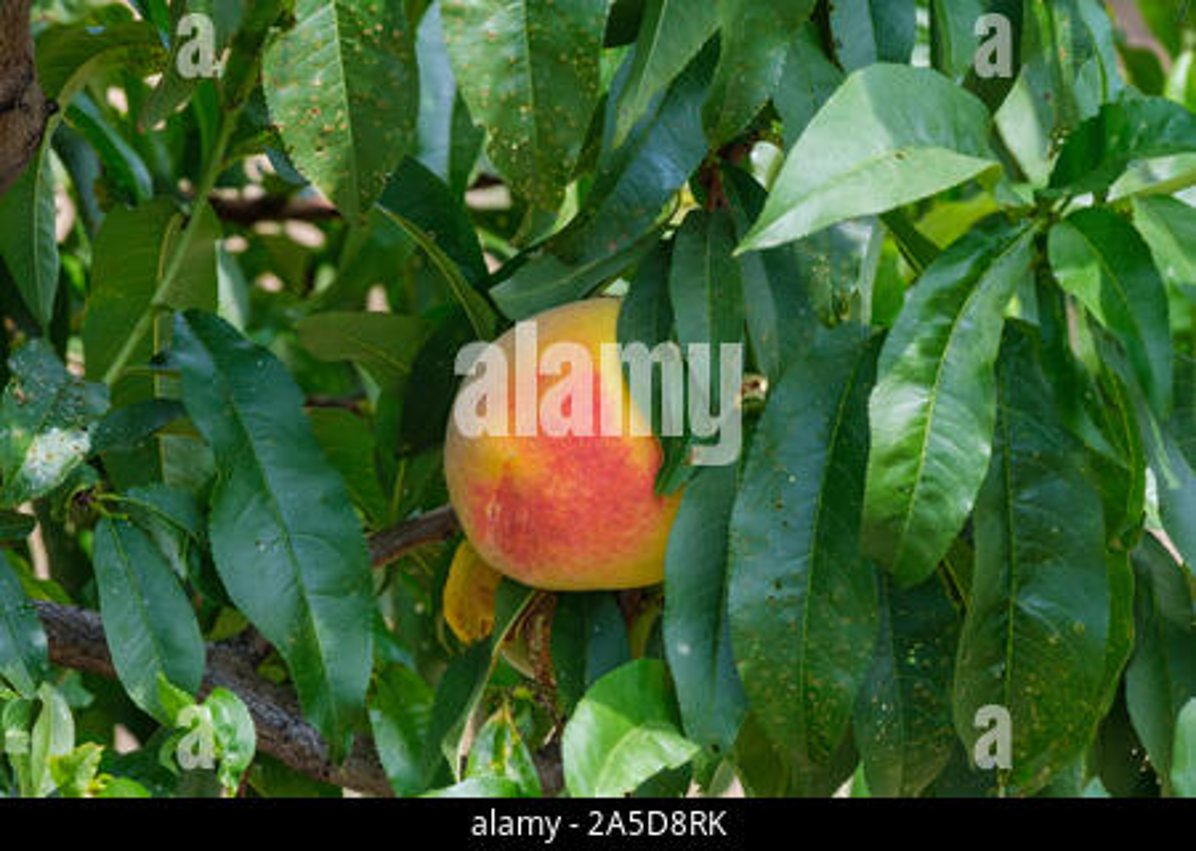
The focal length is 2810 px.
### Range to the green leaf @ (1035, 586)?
68.9 cm

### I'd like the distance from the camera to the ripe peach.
75.5 cm

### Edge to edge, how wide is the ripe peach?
7.4 cm

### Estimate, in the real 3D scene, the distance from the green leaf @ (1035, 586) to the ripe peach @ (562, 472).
13.7 cm

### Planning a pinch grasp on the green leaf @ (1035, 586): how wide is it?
3.3 cm

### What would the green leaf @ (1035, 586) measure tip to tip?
11.4 cm

